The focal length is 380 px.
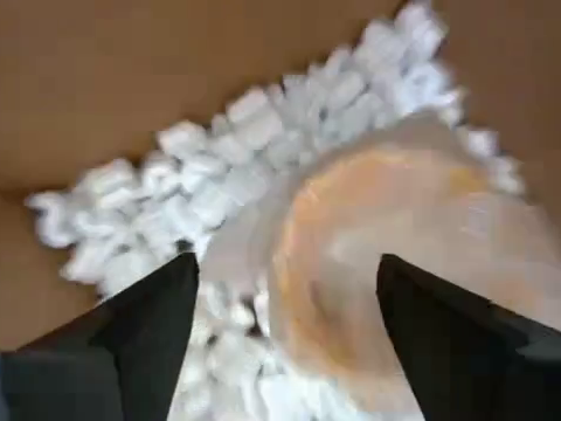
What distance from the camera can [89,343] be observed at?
0.187ft

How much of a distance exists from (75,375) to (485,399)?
6.5cm

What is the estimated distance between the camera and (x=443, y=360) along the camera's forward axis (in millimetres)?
77

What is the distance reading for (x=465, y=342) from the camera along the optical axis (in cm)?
7.1

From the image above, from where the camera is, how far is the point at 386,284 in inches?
3.99

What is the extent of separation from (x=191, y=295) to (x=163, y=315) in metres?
0.02

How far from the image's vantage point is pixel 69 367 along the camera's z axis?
44mm

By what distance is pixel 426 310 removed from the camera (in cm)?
8.3

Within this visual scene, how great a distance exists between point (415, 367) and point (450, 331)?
1.8 cm

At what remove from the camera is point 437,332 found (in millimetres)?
79

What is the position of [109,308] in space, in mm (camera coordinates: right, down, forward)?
(-32, 18, 69)

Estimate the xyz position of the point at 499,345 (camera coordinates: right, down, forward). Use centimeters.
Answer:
(3.6, 2.2, 6.3)

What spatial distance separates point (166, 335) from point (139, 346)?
14 mm

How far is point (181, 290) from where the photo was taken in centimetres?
8.7

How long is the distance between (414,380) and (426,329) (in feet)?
0.05

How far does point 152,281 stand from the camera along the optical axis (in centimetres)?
8.3

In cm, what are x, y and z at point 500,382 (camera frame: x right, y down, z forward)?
(3.6, 2.8, 6.3)

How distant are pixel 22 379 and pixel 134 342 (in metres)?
0.03
